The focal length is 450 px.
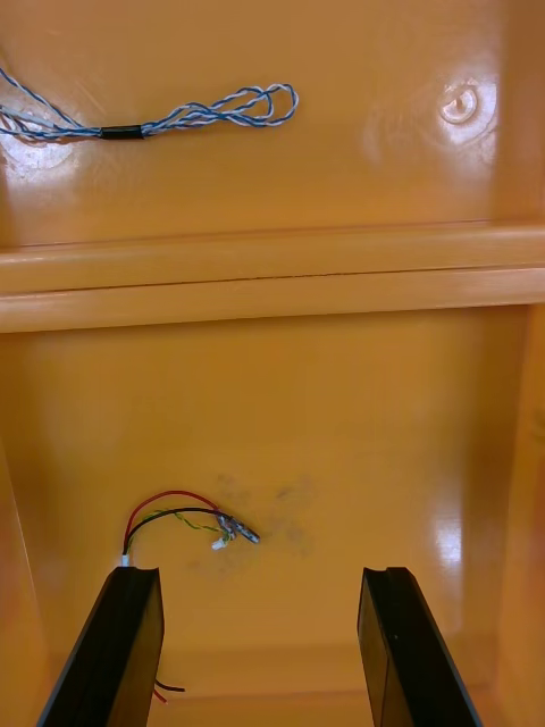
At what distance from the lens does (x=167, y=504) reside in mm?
269

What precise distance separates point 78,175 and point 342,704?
366mm

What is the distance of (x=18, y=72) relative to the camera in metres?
0.211

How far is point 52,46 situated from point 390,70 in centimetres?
16.0

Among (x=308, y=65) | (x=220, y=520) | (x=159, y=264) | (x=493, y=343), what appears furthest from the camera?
(x=220, y=520)

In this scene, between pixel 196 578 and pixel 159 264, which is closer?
pixel 159 264

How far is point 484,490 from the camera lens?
10.65 inches

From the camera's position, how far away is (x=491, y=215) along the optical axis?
23.1cm

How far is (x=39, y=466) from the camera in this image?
10.33 inches

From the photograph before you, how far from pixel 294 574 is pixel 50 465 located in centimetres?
16.4

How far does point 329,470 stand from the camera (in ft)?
0.869

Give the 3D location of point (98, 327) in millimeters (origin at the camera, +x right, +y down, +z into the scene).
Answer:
(-66, -14, 178)

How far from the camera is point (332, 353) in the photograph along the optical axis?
9.74 inches

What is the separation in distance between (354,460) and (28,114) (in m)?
0.250

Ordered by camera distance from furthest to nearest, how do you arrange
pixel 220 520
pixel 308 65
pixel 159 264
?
pixel 220 520
pixel 308 65
pixel 159 264

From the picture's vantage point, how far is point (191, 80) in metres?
0.213

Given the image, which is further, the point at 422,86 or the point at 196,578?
the point at 196,578

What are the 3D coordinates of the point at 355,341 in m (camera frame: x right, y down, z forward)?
(0.051, -0.012, 0.246)

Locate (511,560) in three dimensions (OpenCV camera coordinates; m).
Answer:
(0.157, 0.125, 0.280)

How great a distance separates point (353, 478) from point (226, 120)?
206 millimetres

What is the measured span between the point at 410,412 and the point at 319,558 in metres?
0.108

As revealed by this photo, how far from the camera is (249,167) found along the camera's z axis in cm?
22.3

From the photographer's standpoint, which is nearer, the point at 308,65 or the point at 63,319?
the point at 63,319
